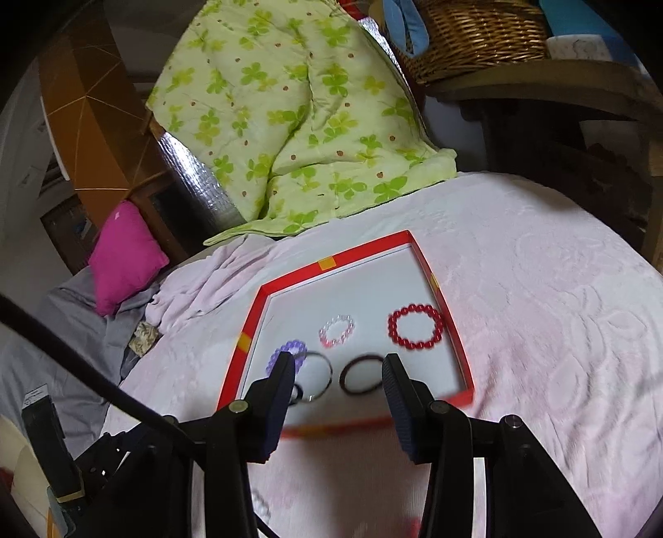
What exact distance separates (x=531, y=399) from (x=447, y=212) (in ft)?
1.174

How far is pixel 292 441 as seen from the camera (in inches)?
8.64

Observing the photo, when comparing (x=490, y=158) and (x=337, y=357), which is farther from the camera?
(x=490, y=158)

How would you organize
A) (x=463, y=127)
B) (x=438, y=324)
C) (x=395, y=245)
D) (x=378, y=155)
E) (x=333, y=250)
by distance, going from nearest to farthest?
(x=438, y=324)
(x=395, y=245)
(x=333, y=250)
(x=378, y=155)
(x=463, y=127)

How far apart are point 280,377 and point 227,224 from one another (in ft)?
3.537

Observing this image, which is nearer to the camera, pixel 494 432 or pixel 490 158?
pixel 494 432

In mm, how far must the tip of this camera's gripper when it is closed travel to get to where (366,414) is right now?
113

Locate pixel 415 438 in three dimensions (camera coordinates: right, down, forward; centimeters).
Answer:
(2.5, 4.6, 6.7)

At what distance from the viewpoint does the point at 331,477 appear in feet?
0.581

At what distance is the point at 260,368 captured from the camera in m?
0.312

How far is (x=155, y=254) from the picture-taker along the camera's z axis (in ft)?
2.354

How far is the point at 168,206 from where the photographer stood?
873 mm

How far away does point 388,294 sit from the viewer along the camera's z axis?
1.032ft

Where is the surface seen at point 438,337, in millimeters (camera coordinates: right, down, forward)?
(101, 45, 235)

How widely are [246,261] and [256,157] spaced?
411 mm

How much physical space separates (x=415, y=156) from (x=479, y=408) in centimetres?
71.3

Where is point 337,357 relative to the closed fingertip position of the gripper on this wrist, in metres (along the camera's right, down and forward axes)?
(0.000, 0.035, 0.144)

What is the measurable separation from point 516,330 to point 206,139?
3.474 ft

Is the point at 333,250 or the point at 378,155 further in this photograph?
the point at 378,155

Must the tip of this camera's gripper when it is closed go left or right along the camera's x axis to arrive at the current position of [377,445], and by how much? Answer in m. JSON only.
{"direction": "right", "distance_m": 0.034}

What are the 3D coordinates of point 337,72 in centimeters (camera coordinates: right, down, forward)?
(0.5, -71.9, 60.5)

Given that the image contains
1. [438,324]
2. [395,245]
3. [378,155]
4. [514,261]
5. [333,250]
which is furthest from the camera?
[378,155]

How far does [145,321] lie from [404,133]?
1.020m

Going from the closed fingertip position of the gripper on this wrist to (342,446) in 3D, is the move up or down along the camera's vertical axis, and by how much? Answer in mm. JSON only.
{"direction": "down", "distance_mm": 102}

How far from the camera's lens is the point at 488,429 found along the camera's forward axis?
0.067 m

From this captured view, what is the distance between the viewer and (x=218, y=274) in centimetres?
57.7

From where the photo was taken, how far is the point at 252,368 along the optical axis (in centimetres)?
31.8
